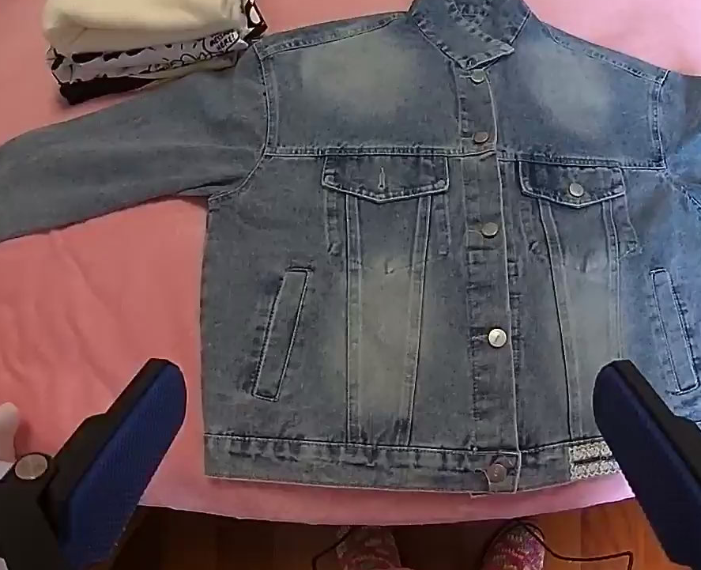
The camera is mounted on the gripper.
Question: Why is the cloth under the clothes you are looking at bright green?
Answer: It isn't green; it's pink.

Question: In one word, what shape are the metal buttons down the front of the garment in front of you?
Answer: Round

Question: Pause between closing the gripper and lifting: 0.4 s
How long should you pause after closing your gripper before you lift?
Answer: 0.4 s

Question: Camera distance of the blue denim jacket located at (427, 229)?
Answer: 45.8 cm.

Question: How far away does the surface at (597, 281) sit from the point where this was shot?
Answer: 42.2 cm.

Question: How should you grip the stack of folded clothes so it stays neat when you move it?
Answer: Support it from underneath, keeping it level

